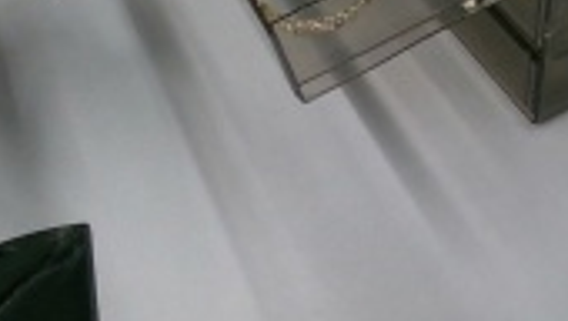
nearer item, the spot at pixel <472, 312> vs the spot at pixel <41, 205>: The spot at pixel <472, 312>
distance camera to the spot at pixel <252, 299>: 10.2 inches
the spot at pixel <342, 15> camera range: 8.1 inches
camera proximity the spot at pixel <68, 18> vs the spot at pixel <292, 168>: The spot at pixel <292, 168>
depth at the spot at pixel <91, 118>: 13.1 inches
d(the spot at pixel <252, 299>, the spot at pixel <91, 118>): 4.8 inches
